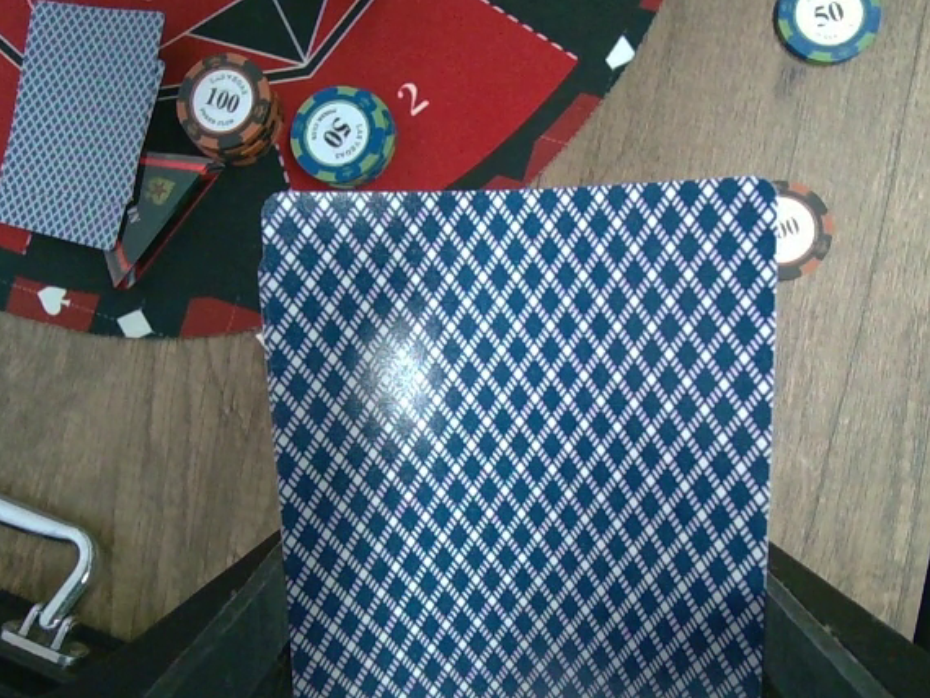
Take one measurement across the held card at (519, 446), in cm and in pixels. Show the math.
True size ≈ 5.7 cm
Endpoints: (274, 446), (770, 446)
Size in the image = 770 - 274 = 496 px
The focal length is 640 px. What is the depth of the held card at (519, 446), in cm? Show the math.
Depth = focal length · true size / size in the image = 640 · 5.7 / 496 = 7.4 cm
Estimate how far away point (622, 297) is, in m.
0.071
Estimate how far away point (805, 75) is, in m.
0.257
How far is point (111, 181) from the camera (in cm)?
27.0
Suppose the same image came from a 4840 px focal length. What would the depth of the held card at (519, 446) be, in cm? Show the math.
Depth = focal length · true size / size in the image = 4840 · 5.7 / 496 = 55.6 cm
